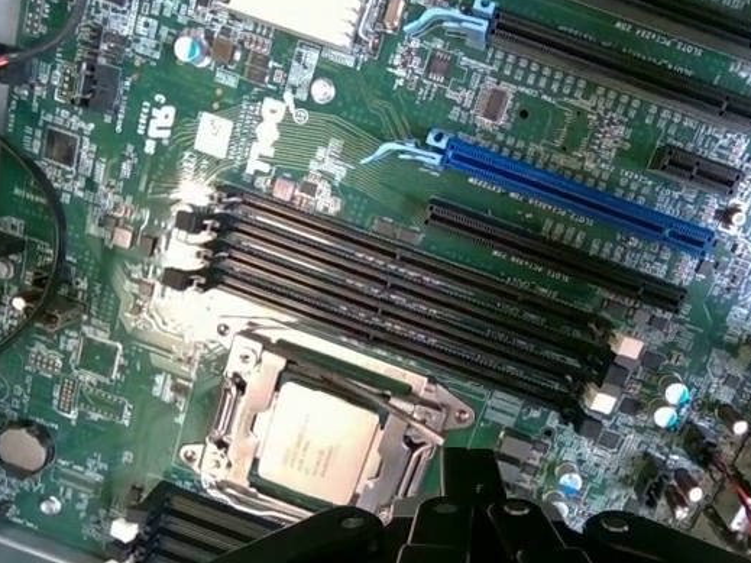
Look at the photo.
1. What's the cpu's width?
4.4 centimeters
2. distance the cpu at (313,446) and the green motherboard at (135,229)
10.2 centimeters
